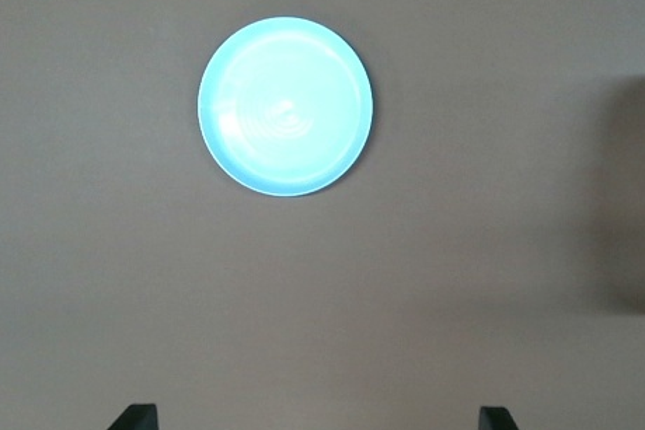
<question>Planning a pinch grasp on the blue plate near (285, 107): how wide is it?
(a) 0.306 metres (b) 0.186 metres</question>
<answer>(b)</answer>
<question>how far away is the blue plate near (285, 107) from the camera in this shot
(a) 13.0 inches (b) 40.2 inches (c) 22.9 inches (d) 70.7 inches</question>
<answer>(c)</answer>
